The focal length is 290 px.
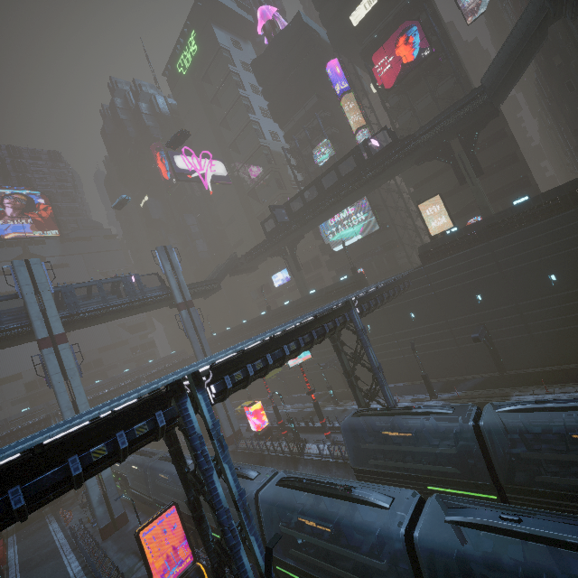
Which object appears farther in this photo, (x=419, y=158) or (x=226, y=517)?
(x=419, y=158)

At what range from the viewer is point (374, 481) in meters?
17.6

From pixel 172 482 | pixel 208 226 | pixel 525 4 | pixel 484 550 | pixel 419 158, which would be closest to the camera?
pixel 484 550

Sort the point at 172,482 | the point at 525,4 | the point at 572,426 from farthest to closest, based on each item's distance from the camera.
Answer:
the point at 525,4
the point at 172,482
the point at 572,426

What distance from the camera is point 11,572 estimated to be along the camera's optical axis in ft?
88.5

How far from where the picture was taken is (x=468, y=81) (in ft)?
111

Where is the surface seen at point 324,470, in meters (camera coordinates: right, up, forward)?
(2.99, -15.25, 24.22)

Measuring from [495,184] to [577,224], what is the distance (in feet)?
43.7

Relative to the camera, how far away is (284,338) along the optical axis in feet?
52.4

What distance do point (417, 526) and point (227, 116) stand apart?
76.0 meters

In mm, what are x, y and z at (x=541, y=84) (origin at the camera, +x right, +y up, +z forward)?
(35074, 28423, 40156)

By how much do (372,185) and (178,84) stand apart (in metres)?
68.2

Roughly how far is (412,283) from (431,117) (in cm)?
2278

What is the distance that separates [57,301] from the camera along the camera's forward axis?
112 feet

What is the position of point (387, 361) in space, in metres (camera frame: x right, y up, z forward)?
(11.96, -8.79, 34.94)

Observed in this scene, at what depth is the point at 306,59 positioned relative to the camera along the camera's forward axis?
45281 mm

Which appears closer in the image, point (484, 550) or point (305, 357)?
point (484, 550)

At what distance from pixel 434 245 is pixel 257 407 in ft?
108

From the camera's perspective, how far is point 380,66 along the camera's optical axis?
37.1 metres

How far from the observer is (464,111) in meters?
25.9

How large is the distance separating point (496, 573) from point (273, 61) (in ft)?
207

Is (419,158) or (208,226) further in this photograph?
(208,226)

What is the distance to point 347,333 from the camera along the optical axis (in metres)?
38.2
